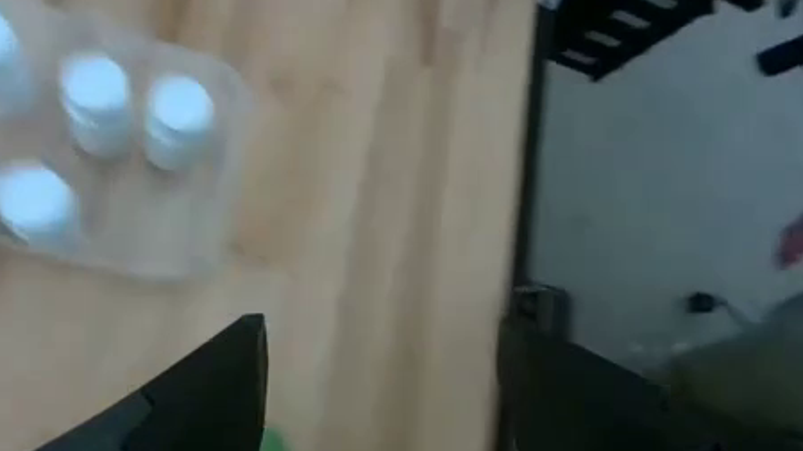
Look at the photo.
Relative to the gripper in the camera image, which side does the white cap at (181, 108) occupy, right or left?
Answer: left
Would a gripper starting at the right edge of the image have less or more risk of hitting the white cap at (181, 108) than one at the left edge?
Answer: less
